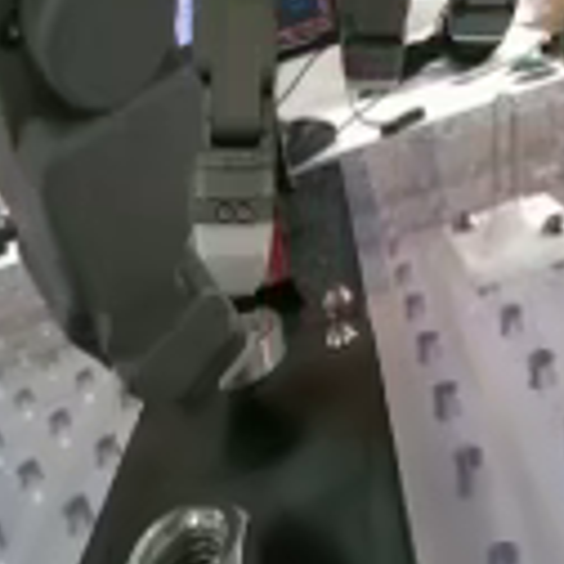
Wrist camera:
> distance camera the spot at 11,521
16.9 centimetres
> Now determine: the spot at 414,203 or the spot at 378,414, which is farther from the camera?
the spot at 414,203
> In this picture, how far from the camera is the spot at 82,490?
17.0 centimetres
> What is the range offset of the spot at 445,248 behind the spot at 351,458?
9.3 centimetres
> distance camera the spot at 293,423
14.7 centimetres
